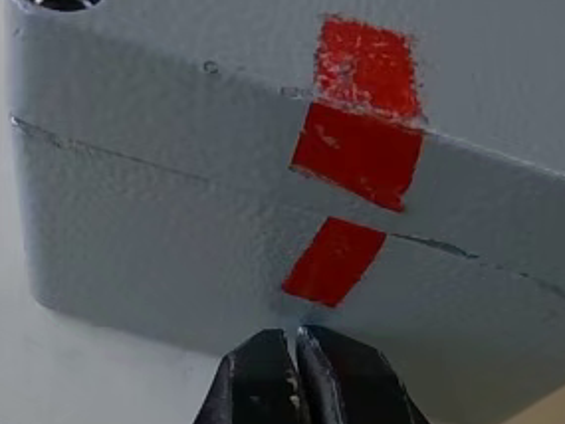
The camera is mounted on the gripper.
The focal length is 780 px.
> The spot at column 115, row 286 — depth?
The depth is 9.5 centimetres.
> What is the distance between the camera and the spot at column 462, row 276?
8.2 centimetres, roughly.
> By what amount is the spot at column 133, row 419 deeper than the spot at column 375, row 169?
Roughly 3.3 centimetres.
